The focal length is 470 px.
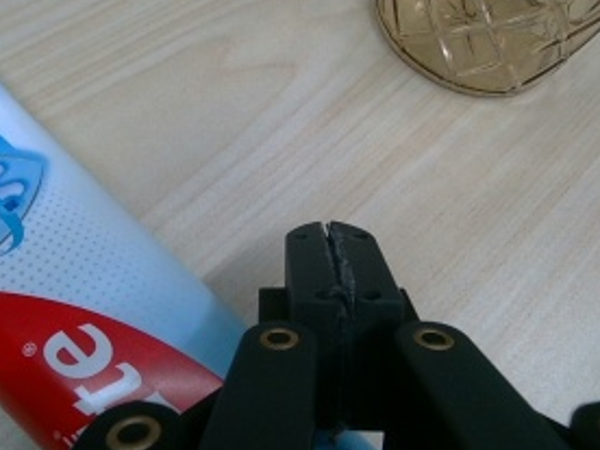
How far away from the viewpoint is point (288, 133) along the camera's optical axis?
0.462ft

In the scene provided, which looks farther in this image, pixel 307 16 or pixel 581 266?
pixel 307 16

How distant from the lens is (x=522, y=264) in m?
0.137

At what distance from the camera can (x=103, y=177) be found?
0.410 ft

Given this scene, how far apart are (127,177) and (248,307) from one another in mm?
49

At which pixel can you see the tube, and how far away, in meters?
(20, 264), 0.087 meters

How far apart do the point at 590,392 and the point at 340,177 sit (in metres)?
0.088

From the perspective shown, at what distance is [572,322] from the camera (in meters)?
0.133

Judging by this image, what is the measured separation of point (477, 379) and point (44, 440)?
0.073 metres

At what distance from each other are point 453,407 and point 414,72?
0.127m

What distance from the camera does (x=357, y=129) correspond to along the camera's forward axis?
0.146 metres

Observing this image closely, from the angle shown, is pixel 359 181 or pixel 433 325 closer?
pixel 433 325

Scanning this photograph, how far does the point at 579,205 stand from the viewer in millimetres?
150

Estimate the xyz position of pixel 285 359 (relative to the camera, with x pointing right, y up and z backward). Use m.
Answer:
(-0.002, -0.019, -0.065)

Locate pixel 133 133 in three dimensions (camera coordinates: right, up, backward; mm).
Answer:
(-47, 26, -132)

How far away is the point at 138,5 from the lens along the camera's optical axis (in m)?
0.151

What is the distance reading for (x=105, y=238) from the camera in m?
0.095

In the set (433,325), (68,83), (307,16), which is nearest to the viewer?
(433,325)
